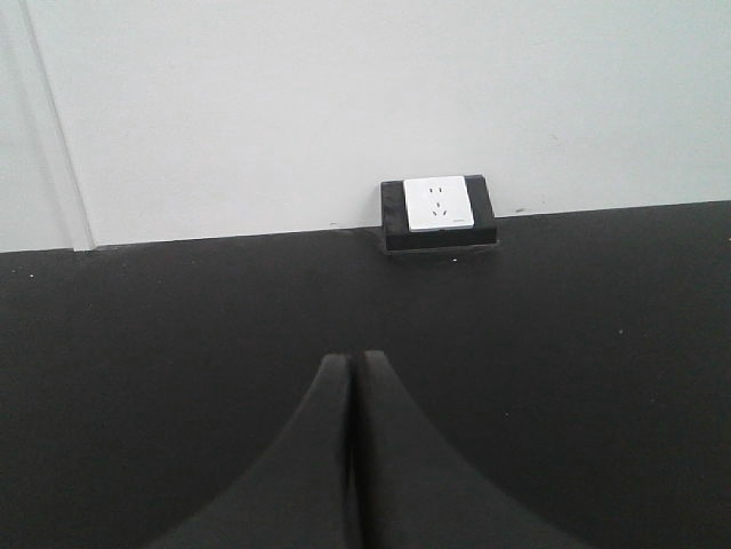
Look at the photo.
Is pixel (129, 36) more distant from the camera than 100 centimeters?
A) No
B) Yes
A) No
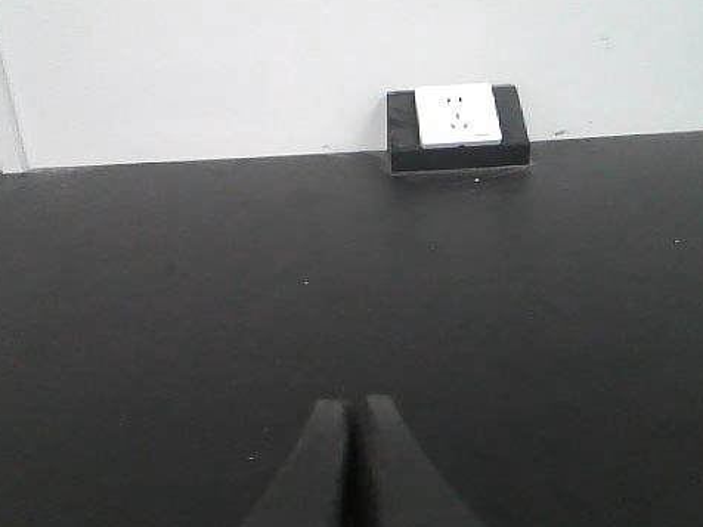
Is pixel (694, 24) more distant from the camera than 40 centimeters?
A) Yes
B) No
A) Yes
